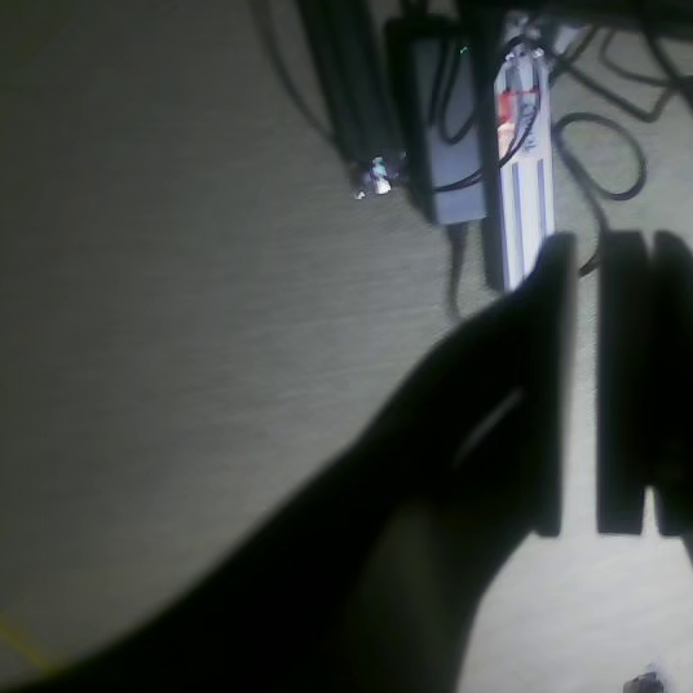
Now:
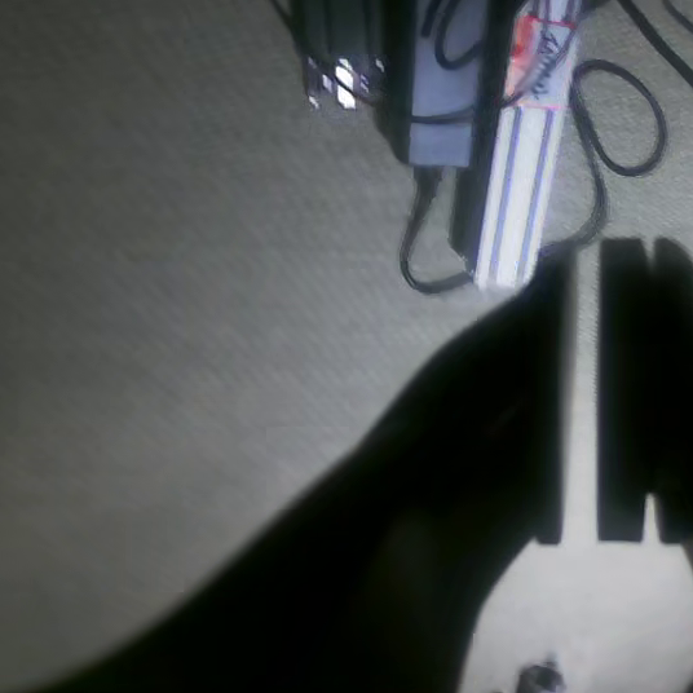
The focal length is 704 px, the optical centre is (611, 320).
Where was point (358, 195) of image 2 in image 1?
[407, 261]
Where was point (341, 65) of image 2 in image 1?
[376, 163]
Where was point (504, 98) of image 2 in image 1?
[501, 158]
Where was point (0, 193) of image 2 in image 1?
[150, 310]
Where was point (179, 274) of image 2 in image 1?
[283, 350]
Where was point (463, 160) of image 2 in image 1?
[480, 213]
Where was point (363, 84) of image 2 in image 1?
[394, 172]
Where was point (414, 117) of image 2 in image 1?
[435, 188]
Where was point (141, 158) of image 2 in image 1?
[244, 264]
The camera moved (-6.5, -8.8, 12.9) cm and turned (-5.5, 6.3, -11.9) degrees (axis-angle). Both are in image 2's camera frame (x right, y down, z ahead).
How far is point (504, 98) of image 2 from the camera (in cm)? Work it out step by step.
Same point in image 1: (501, 158)
Lens distortion: small
With the camera's turn undone = (501, 158) rotated by (5.5, -6.3, 11.9) degrees = (461, 52)
Shift in y = 52 - 98 = -46 px
Pixels from centre = 52 - 320 = -268 px
Depth = (focal length * move down - pixels from centre * move ahead) / shift = (704 * (-8.8) - (-268) * 12.9) / (-46) = (-6195.2 - (-3457.2)) / (-46) = -2738 / (-46) = 59.5 cm
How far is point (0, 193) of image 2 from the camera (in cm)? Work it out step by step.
Same point in image 1: (150, 310)
Lens distortion: too large to triangulate
Depth ≈ 56.5 cm
